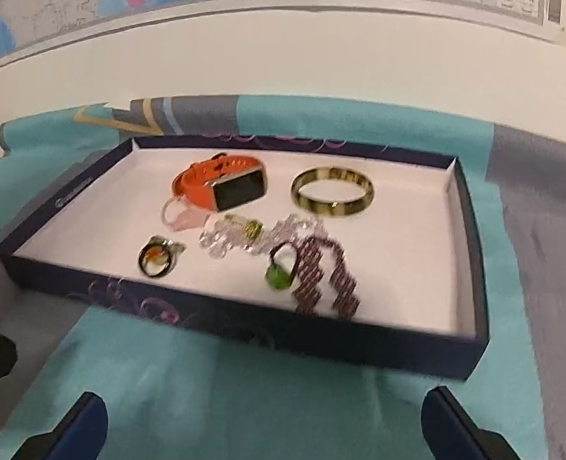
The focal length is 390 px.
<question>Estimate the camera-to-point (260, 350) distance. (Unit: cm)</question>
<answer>approximately 18.1 centimeters</answer>
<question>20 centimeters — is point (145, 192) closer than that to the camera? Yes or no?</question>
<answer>no</answer>
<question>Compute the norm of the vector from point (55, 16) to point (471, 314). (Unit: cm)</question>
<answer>approximately 56.6 centimeters</answer>
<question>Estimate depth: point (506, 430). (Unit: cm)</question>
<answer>approximately 13.3 centimeters</answer>
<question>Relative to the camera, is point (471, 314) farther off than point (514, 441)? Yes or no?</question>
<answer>yes</answer>
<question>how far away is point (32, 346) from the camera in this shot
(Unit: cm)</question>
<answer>approximately 18.5 centimeters</answer>
